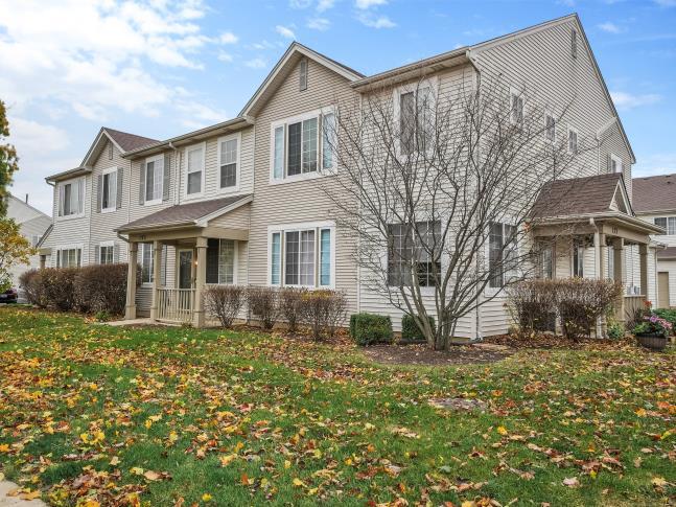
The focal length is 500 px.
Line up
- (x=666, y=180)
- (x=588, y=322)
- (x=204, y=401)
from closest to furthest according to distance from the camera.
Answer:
(x=204, y=401) < (x=588, y=322) < (x=666, y=180)

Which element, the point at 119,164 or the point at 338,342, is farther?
the point at 119,164

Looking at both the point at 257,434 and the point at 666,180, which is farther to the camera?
the point at 666,180

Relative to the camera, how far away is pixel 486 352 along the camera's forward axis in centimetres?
988

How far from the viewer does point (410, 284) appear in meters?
12.0

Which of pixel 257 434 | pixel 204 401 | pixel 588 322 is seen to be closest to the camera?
pixel 257 434

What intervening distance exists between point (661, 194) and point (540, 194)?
2416 centimetres

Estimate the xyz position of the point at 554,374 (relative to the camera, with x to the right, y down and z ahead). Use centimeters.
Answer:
(334, 187, 766)

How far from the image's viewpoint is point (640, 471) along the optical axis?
4.00m

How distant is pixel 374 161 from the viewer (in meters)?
12.6

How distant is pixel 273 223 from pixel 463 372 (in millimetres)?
9136

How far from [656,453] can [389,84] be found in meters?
10.5

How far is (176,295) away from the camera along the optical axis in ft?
52.3

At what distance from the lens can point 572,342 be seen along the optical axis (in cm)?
1115

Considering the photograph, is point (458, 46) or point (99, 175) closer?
point (458, 46)

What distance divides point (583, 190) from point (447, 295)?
490 cm

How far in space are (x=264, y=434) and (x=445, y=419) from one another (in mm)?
1964

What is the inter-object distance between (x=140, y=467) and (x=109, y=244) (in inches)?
795

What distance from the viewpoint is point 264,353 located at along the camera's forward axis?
992 cm

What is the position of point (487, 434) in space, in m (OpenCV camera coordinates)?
(1.48, 1.79, 4.91)

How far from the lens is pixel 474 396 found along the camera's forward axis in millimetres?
6434

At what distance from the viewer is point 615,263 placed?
1345cm

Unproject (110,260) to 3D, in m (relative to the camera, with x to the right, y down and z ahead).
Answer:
(-10.23, 0.33, 22.25)
